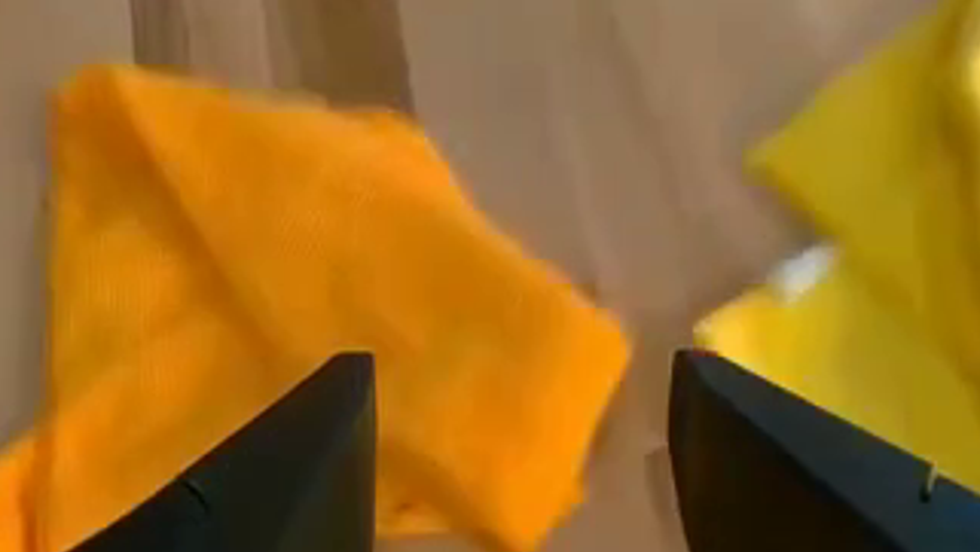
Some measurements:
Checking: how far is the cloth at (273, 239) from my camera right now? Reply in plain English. Looks like 0.270 m.
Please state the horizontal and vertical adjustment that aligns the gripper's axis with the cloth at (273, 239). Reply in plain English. It's 0.057 m left and 0.043 m down.
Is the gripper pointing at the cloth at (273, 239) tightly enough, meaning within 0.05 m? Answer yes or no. no
